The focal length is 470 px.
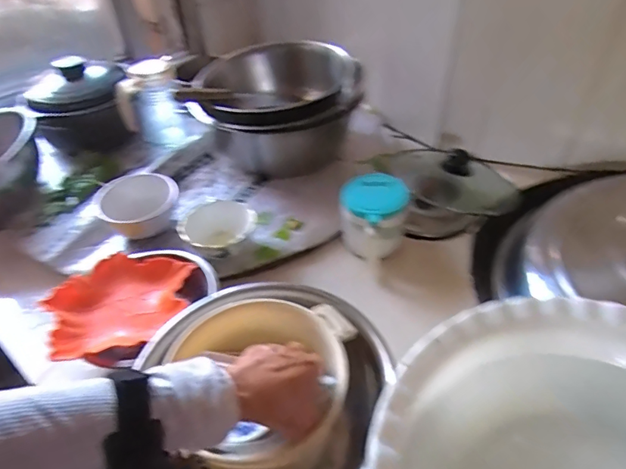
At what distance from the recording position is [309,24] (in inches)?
59.97

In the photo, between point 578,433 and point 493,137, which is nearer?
point 578,433

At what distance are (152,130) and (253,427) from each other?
0.85 meters

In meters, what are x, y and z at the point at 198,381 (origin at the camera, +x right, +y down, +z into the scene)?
(-0.083, 0.106, 0.335)

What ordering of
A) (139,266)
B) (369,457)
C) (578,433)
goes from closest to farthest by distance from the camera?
(369,457) < (578,433) < (139,266)

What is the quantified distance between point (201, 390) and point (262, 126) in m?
0.53

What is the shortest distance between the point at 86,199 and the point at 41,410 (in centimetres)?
62.3

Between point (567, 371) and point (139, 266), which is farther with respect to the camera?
point (139, 266)

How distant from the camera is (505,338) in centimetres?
46.0

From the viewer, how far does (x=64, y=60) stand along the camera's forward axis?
1.06m

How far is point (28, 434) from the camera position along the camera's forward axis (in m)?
0.27

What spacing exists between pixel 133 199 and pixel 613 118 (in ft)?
2.66

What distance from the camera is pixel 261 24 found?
148.1 cm

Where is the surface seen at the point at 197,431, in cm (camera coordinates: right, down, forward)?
(-8.1, 13.8, 32.6)

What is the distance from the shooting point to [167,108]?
1082 millimetres

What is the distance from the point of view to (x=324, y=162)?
906mm

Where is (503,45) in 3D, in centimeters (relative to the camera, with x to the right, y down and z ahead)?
(31.0, -30.8, 75.8)

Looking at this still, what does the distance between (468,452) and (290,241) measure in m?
0.40

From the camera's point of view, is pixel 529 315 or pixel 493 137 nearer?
pixel 529 315

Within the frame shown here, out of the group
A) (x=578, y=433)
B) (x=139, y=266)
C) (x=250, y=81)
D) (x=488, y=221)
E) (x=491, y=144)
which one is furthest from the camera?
(x=250, y=81)

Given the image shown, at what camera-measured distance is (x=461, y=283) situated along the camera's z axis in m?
0.68

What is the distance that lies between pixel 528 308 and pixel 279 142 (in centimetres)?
48.6

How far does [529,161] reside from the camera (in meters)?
0.87
